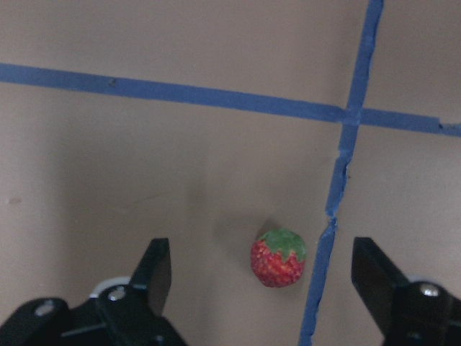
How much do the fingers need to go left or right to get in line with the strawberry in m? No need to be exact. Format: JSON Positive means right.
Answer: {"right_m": 0.01}
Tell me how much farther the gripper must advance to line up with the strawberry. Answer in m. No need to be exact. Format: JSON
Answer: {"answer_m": 0.03}
